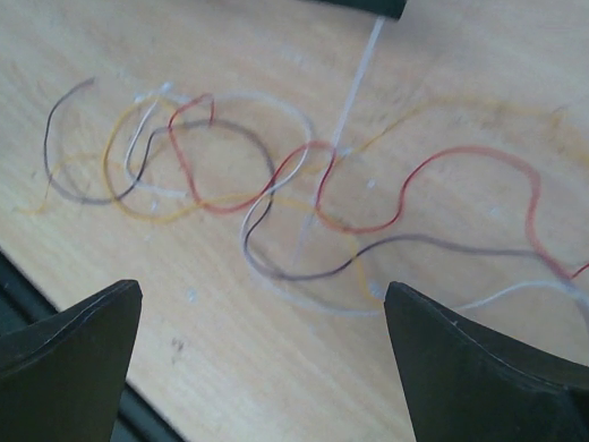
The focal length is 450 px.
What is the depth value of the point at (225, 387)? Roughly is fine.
Approx. 31 cm.
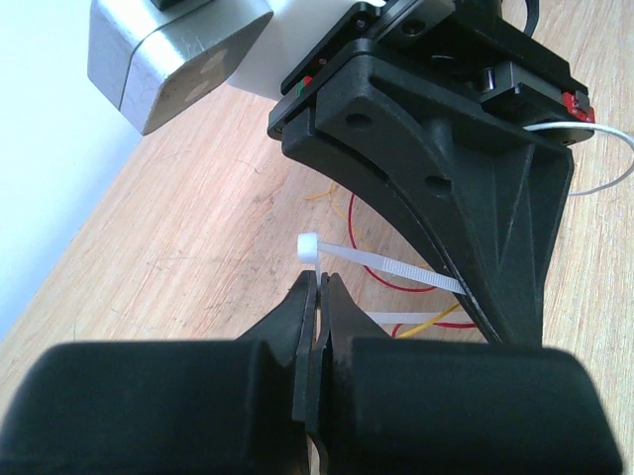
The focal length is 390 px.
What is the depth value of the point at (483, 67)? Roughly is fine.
Approx. 12 cm.
